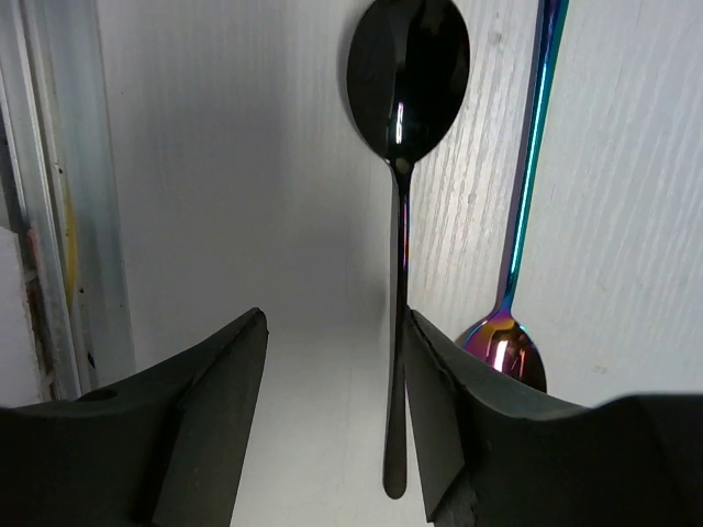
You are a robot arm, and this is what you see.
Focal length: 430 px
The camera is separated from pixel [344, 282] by 0.17 meters.
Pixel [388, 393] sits 0.19 meters from the camera.
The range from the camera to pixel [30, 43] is 0.14 meters.
